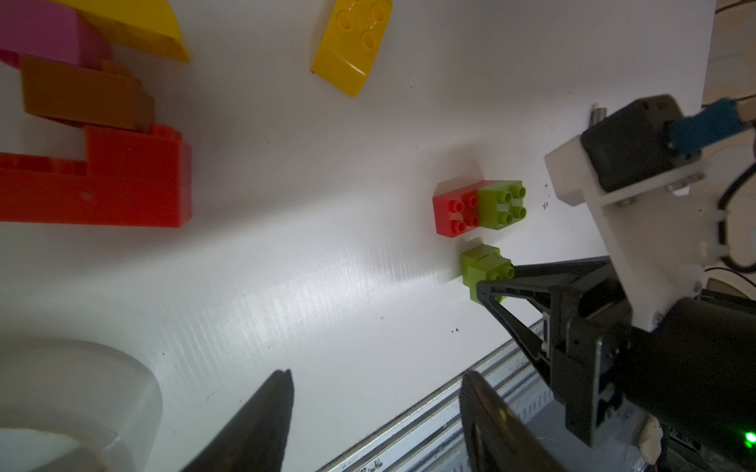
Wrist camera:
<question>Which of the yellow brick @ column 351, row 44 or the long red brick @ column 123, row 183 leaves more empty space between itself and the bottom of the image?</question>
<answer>The yellow brick</answer>
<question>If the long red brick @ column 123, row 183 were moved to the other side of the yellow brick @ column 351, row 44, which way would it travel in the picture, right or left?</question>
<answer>Right</answer>
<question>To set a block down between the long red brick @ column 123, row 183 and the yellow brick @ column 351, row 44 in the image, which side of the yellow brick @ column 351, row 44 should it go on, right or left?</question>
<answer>Left</answer>
